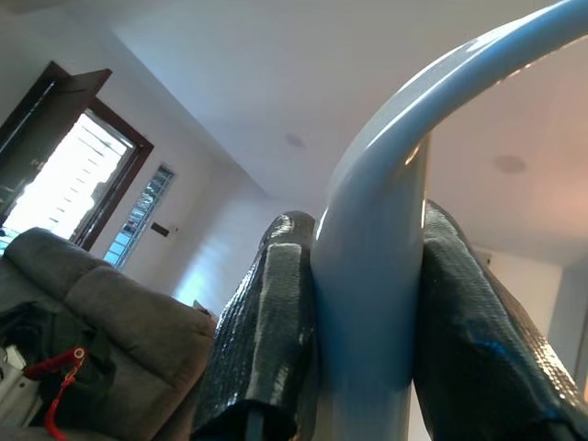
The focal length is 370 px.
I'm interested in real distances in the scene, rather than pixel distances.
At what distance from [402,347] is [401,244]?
0.021m

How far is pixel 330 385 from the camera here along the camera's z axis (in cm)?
7.1

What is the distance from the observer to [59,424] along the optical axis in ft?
2.900

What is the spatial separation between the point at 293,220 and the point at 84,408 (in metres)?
1.069

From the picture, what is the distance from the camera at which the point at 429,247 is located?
6.9cm

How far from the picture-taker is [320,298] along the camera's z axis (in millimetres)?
66

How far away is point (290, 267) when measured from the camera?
0.220 feet

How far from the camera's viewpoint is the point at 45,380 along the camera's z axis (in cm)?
88.0

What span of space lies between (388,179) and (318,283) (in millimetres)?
22

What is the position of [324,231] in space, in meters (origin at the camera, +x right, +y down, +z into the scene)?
(0.005, 0.003, 0.065)

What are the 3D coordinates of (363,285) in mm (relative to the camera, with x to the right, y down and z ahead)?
(12, 12, 64)

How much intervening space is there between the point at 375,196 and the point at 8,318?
1206 millimetres

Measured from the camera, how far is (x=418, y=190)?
0.062m

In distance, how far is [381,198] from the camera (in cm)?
6.0

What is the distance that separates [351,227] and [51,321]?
3.713 feet

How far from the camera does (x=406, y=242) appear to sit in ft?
0.205

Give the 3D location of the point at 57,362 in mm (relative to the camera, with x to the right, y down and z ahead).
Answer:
(-533, 331, 823)
